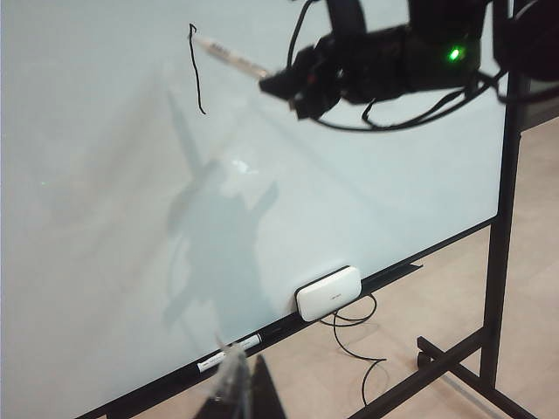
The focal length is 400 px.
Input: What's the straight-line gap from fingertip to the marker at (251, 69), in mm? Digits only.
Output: 373
